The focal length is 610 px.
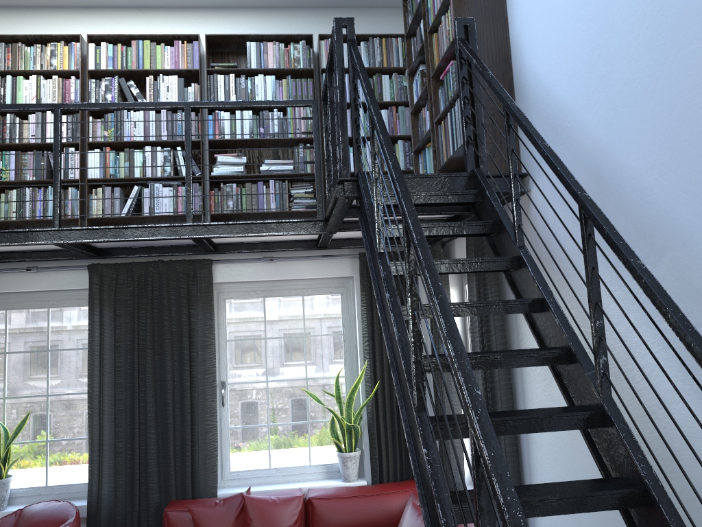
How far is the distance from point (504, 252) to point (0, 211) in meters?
3.87

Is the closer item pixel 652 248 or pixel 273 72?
pixel 652 248

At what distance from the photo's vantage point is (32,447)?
4.66 meters

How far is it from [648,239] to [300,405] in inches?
136

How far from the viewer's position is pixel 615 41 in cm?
220

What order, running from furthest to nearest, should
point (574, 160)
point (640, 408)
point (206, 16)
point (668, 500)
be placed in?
point (206, 16), point (574, 160), point (640, 408), point (668, 500)

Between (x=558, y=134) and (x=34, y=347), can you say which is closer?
(x=558, y=134)

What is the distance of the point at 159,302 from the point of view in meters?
4.68

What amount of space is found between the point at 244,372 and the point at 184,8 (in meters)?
3.07

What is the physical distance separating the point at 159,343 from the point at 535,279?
3277 mm

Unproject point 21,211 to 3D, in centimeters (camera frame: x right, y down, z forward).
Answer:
(-244, -20, 451)

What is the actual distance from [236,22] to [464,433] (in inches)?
171

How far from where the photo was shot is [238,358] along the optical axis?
4.91m

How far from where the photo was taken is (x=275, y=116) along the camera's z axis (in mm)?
4801

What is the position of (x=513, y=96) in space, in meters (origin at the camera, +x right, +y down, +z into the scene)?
(0.84, -0.74, 3.15)

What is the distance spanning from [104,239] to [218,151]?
1.38m

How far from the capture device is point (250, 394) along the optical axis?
16.0 feet

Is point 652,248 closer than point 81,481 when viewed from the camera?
Yes

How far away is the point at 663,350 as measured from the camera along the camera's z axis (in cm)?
199

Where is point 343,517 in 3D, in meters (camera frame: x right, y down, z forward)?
(-0.06, 1.96, 4.27)

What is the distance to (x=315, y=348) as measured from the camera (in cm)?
498

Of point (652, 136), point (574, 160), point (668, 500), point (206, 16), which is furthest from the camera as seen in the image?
point (206, 16)

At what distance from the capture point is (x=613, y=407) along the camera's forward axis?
1779mm
